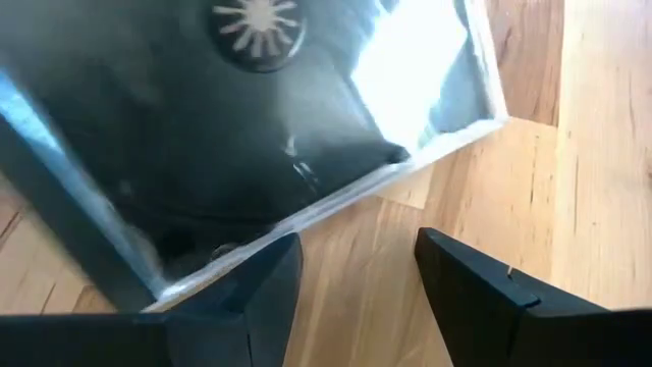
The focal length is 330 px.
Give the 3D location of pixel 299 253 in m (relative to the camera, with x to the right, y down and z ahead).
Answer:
(-0.009, 0.021, 0.101)

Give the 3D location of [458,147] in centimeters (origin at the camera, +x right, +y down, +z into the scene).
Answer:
(4.9, -1.5, 12.7)

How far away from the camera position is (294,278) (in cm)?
9.5

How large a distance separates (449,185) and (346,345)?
0.07m

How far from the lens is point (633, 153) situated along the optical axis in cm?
12.3

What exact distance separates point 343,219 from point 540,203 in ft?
0.23

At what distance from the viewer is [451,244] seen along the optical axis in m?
0.09

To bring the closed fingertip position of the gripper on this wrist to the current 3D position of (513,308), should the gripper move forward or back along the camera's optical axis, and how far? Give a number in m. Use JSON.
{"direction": "back", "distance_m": 0.050}

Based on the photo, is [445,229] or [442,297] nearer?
[442,297]

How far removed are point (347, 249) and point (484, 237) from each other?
0.154 ft

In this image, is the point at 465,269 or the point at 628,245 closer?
the point at 465,269

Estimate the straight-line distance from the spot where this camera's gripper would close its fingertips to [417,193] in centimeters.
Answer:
2.9

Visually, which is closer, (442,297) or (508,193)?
(442,297)

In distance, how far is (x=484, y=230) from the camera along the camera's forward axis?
4.44 inches

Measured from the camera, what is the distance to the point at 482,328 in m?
0.07

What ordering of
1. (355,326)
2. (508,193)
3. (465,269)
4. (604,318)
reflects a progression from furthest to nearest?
1. (508,193)
2. (355,326)
3. (465,269)
4. (604,318)

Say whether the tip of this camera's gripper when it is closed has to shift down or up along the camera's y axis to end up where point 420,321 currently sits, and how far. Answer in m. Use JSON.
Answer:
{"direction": "down", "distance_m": 0.021}

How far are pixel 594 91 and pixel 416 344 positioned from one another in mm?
127

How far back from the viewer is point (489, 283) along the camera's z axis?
0.07m

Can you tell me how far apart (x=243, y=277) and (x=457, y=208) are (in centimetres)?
7.8

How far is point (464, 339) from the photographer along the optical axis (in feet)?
0.25

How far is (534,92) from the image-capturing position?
0.449 feet

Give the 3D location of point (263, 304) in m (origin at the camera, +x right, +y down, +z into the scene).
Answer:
(-0.014, 0.024, 0.068)

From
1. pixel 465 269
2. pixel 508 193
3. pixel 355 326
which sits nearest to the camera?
pixel 465 269

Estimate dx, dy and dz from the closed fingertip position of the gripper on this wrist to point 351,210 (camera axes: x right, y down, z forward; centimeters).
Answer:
(-0.2, -0.9, 1.8)

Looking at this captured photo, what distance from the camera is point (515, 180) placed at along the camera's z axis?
121mm
